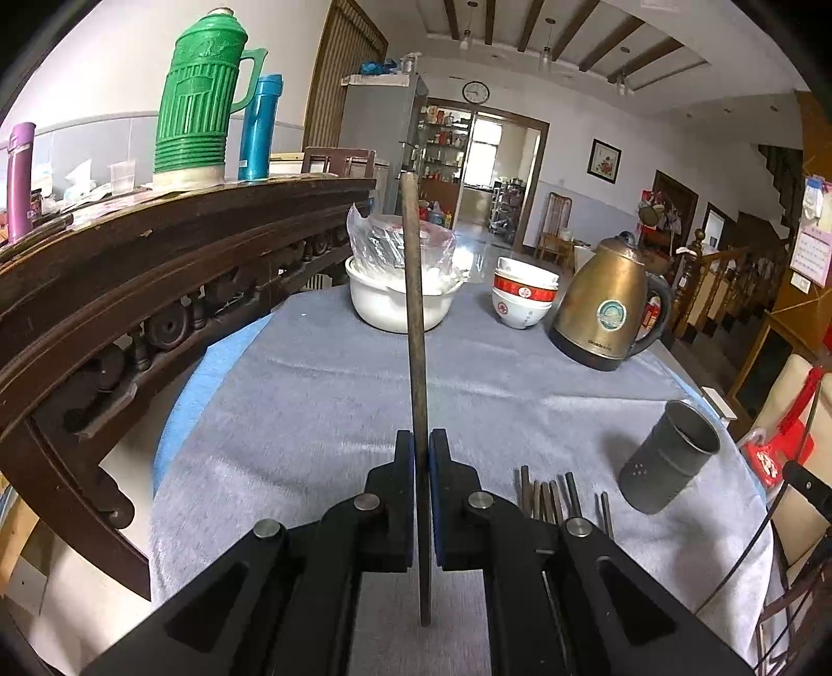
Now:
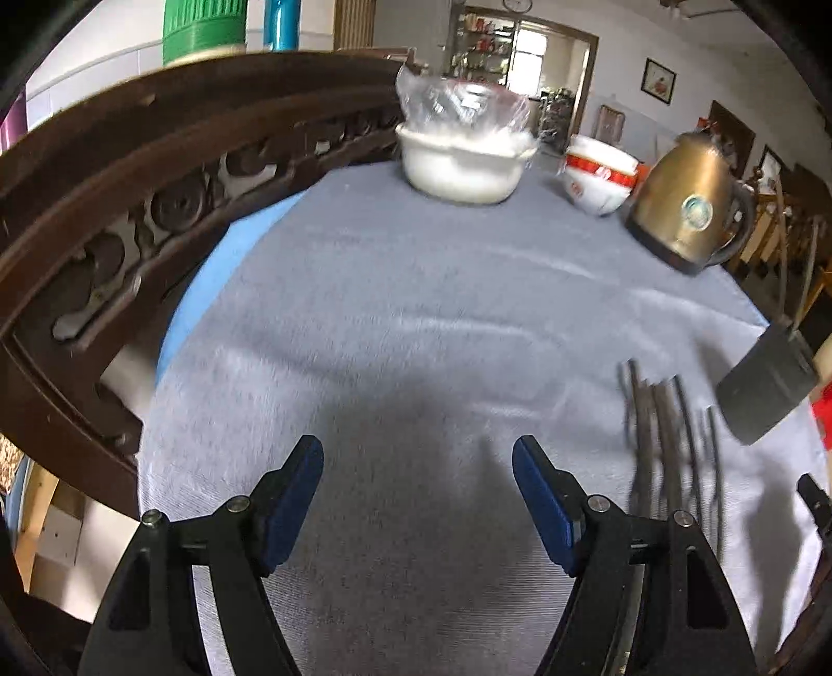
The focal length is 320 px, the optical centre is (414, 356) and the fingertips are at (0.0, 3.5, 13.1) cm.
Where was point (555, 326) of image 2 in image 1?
[465, 444]
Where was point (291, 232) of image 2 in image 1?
[257, 361]
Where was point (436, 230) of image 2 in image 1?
[374, 363]
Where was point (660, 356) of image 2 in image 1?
[559, 456]
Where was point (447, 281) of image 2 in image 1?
[380, 412]
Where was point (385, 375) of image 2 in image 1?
[331, 487]
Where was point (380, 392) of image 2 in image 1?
[327, 500]
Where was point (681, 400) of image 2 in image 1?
[572, 491]
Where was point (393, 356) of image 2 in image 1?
[336, 474]
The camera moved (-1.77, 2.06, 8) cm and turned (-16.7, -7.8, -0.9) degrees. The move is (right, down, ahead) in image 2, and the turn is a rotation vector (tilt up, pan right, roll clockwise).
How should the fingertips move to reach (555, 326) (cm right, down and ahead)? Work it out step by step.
Same point in image 1: (465, 444)
Lens distortion: too large to triangulate
Depth by eye ~ 22.7 cm
Right of the camera ~ 10.8 cm
Down from the camera ~ -2.2 cm
From the fingertips = (right, down, depth) - fingertips = (10.8, -2.2, 22.7) - (0.0, 3.5, 13.1) = (10.8, -5.7, 9.6) cm
Between the fingers? no
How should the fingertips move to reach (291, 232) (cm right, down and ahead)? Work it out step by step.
Same point in image 1: (257, 361)
Lens distortion: too large to triangulate
Depth by eye ~ 28.1 cm
Right of the camera ~ -12.1 cm
Down from the camera ~ -12.2 cm
From the fingertips = (right, down, depth) - fingertips = (-12.1, -12.2, 28.1) - (0.0, 3.5, 13.1) = (-12.1, -15.7, 15.0) cm
Between the fingers? no
